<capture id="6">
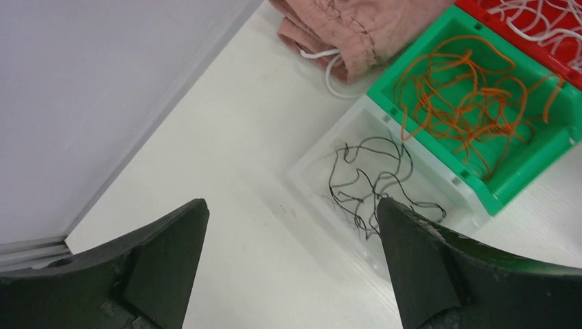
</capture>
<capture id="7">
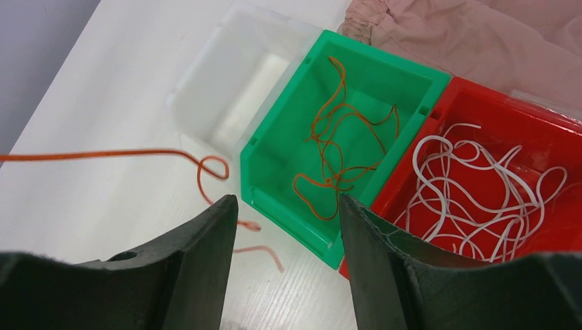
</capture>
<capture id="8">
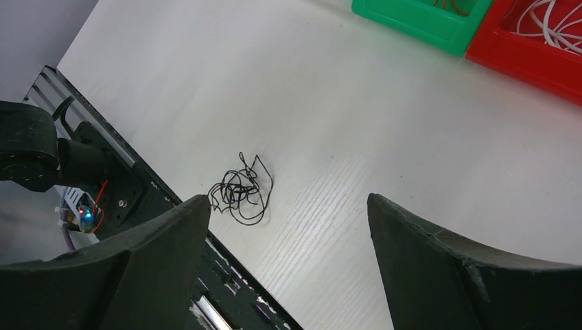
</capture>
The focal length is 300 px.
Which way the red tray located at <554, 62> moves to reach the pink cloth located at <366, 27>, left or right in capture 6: left.
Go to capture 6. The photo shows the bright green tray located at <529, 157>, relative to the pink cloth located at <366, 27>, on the right.
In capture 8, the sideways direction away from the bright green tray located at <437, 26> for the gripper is left.
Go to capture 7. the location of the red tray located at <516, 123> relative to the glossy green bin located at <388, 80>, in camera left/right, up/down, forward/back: 0.08 meters right, 0.05 meters down and 0.05 meters back
